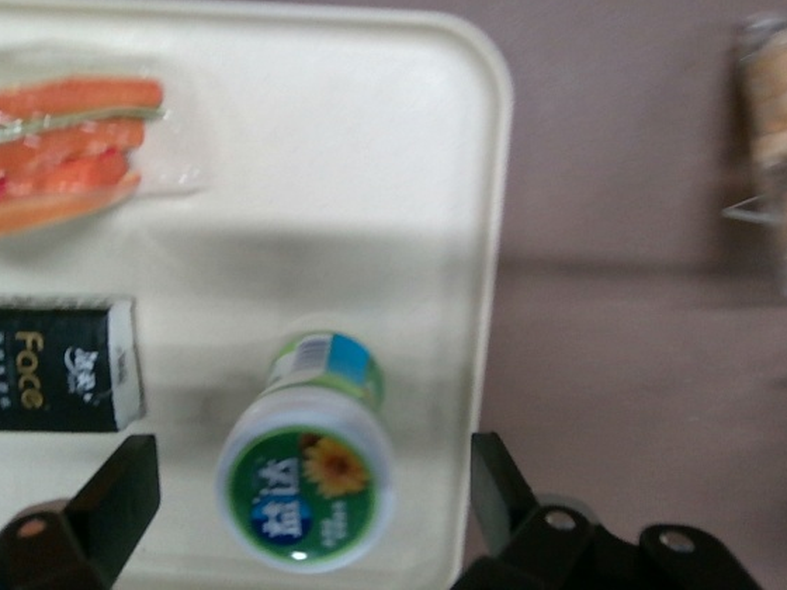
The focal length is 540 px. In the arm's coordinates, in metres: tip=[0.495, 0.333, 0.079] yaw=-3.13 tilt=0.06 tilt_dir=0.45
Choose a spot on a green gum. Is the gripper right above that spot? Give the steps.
Green gum: at (308, 474)
Spot straight below the gripper: (320, 435)
Gap right in the picture ≈ -0.004 m
Gap up in the picture ≈ -0.012 m
Picture right, in the arm's axes = (cos(yaw), sin(yaw)) = (cos(-3.13), sin(-3.13)) = (-1.000, -0.012)
Picture up, in the arm's axes = (-sin(yaw), cos(yaw)) = (0.012, -1.000)
Move = gap right × picture right + gap up × picture up = -0.004 × (-1.000, -0.012) + (-0.012) × (0.012, -1.000) = (0.004, 0.012) m
Goal = tip + move = (0.495, 0.333) + (0.004, 0.012) = (0.499, 0.345) m
Distance to move = √(0.004² + 0.012²) = 0.013 m
Lined up (within 0.02 m)? 0.013 < 0.02, so yes
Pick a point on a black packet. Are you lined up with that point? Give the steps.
Black packet: at (38, 363)
Spot straight below the gripper: (320, 435)
Gap right in the picture ≈ -0.118 m
Gap up in the picture ≈ 0.003 m
Picture right, in the arm's axes = (cos(yaw), sin(yaw)) = (cos(-3.13), sin(-3.13)) = (-1.000, -0.012)
Picture up, in the arm's axes = (-sin(yaw), cos(yaw)) = (0.012, -1.000)
Move = gap right × picture right + gap up × picture up = -0.118 × (-1.000, -0.012) + 0.003 × (0.012, -1.000) = (0.118, -0.002) m
Goal = tip + move = (0.495, 0.333) + (0.118, -0.002) = (0.613, 0.331) m
Distance to move = √(0.118² + (-0.002)²) = 0.118 m
Lined up (within 0.02 m)? 0.118 ≥ 0.02, so no
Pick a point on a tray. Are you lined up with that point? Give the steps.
Tray: at (361, 128)
Spot straight below the gripper: (320, 435)
Gap right in the picture ≈ 0.011 m
Gap up in the picture ≈ 0.093 m
Picture right, in the arm's axes = (cos(yaw), sin(yaw)) = (cos(-3.13), sin(-3.13)) = (-1.000, -0.012)
Picture up, in the arm's axes = (-sin(yaw), cos(yaw)) = (0.012, -1.000)
Move = gap right × picture right + gap up × picture up = 0.011 × (-1.000, -0.012) + 0.093 × (0.012, -1.000) = (-0.010, -0.093) m
Goal = tip + move = (0.495, 0.333) + (-0.010, -0.093) = (0.485, 0.240) m
Distance to move = √((-0.010)² + (-0.093)²) = 0.094 m
Lined up (within 0.02 m)? 0.094 ≥ 0.02, so no
